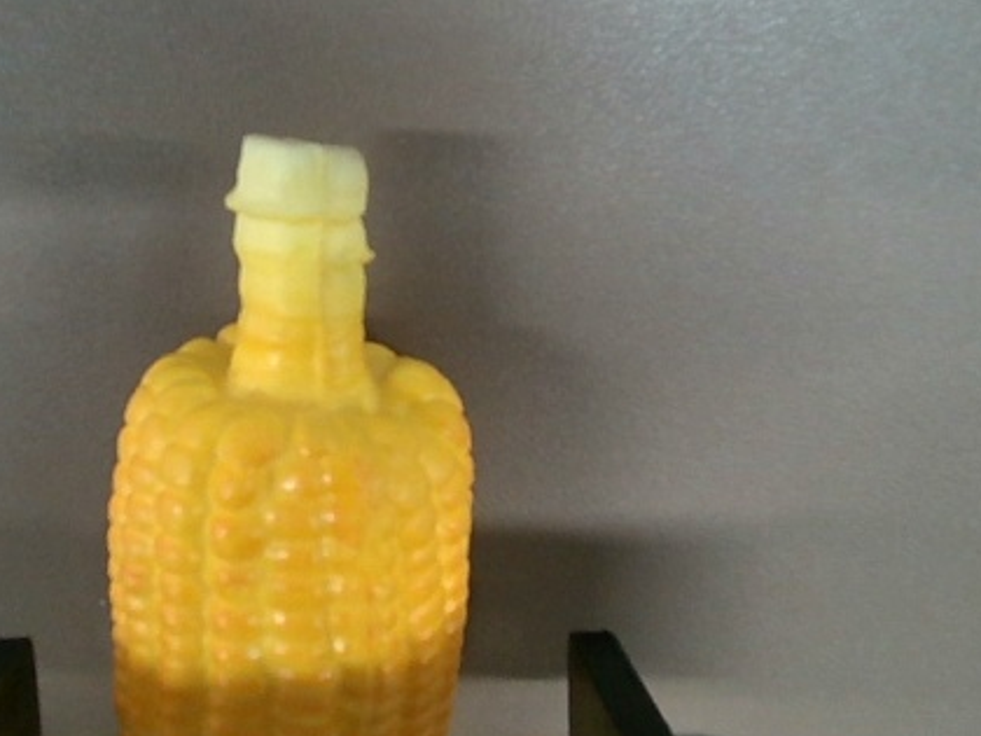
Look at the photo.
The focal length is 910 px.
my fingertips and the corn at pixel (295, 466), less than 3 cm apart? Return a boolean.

false

